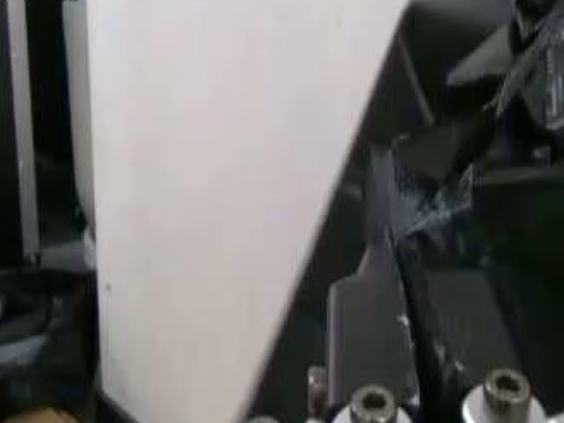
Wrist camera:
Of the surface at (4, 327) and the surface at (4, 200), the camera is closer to the surface at (4, 327).
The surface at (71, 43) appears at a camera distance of 118.6 centimeters.
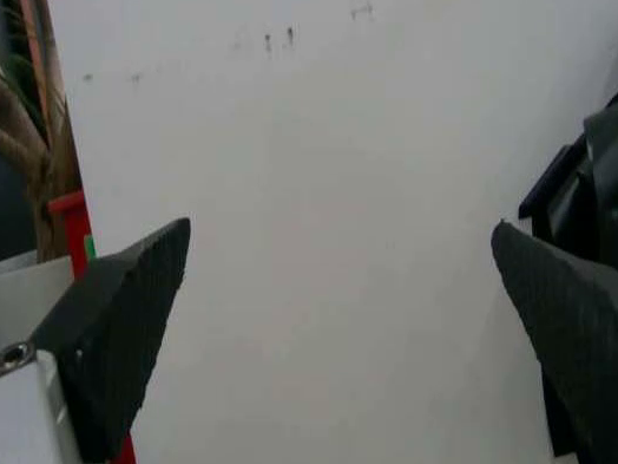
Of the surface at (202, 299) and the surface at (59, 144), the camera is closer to the surface at (202, 299).
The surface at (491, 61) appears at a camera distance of 47.2 centimeters.
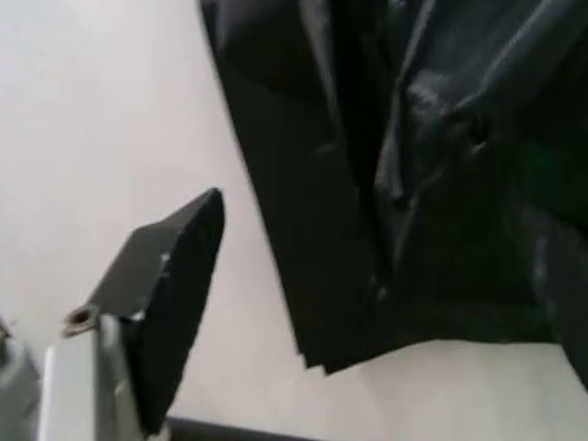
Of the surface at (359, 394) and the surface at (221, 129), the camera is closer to the surface at (221, 129).
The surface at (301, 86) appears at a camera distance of 25.2 centimeters.
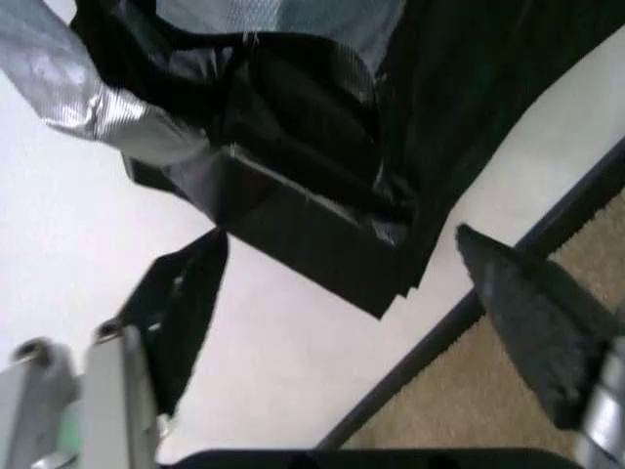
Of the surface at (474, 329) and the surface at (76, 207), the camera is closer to the surface at (76, 207).
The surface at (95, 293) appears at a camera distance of 38.9 centimeters.
